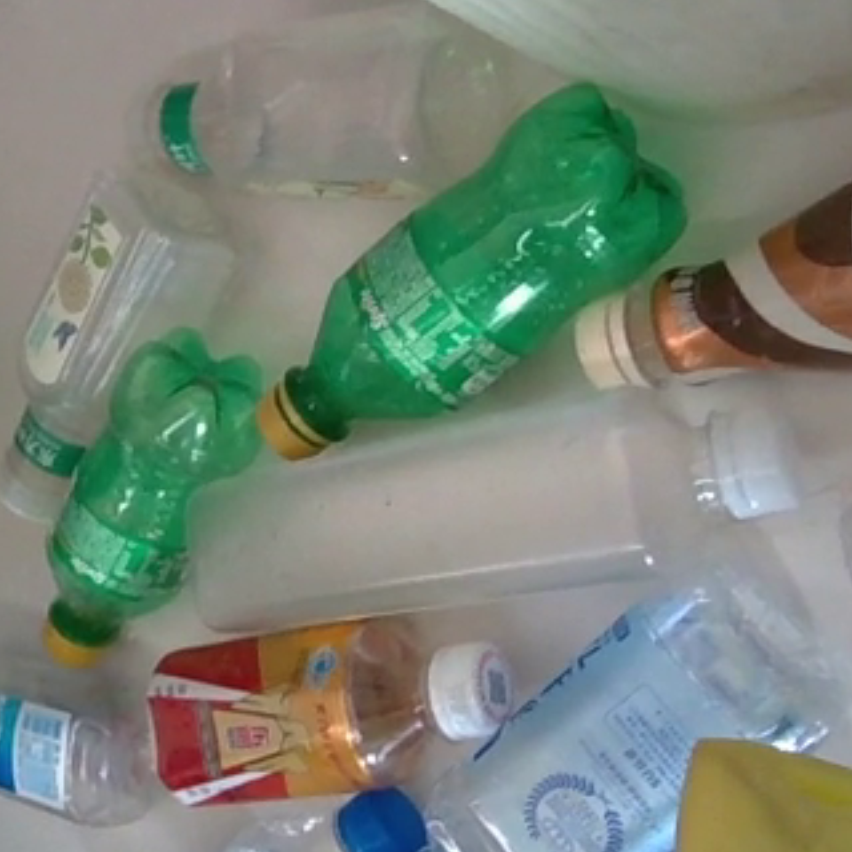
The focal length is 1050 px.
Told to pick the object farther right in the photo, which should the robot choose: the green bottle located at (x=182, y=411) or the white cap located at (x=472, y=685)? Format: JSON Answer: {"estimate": "the white cap"}
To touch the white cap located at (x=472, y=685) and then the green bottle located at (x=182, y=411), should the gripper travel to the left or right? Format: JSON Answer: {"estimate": "left"}
